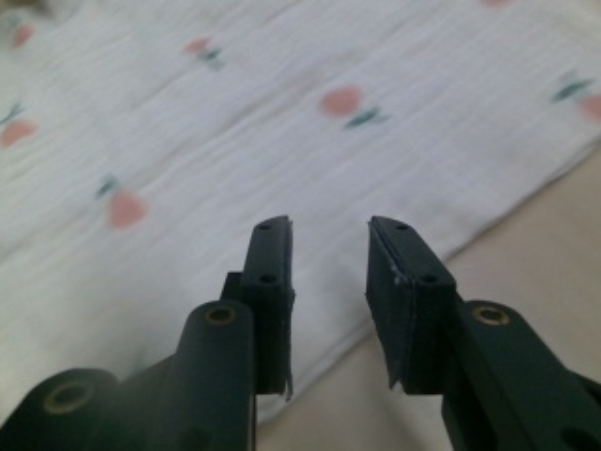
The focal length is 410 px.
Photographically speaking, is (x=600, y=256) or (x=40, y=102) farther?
(x=40, y=102)

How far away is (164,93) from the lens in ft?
0.618

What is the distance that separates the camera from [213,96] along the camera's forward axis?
18.2 centimetres

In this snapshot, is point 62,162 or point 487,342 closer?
point 487,342

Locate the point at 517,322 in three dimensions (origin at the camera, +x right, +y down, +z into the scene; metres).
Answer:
(0.036, 0.016, 0.068)

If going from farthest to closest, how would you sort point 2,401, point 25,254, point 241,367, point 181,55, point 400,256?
1. point 181,55
2. point 25,254
3. point 2,401
4. point 400,256
5. point 241,367

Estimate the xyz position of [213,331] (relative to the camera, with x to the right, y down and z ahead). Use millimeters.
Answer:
(-14, 17, 65)

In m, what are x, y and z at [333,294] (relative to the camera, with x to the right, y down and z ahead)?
(0.011, 0.022, 0.132)

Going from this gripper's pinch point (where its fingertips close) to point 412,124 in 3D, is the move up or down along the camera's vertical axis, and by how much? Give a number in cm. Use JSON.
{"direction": "up", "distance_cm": 4.6}

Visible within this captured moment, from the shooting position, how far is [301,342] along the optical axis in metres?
0.126

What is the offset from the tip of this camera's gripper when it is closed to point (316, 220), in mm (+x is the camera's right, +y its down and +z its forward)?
(-1, -8, 33)

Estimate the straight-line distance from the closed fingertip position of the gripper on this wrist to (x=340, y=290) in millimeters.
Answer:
26

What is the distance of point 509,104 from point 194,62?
0.140 meters

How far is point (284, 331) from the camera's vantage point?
0.245 feet

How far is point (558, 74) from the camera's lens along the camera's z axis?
16.1 cm

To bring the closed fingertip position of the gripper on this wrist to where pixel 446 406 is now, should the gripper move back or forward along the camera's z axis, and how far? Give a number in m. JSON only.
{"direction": "back", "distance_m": 0.039}

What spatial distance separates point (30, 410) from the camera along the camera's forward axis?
0.053 meters

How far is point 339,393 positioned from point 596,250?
3.58 inches

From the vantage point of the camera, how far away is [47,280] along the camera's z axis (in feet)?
0.495

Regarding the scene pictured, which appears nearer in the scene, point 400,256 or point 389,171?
point 400,256

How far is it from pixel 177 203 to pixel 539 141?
0.448 feet

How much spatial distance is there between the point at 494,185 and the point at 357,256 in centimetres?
5.5

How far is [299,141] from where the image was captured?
0.164 meters

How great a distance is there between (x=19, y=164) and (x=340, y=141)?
0.145 metres

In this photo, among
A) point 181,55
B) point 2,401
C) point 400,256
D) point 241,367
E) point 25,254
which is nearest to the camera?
point 241,367

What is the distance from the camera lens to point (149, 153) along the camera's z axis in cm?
17.2

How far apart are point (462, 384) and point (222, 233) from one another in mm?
100
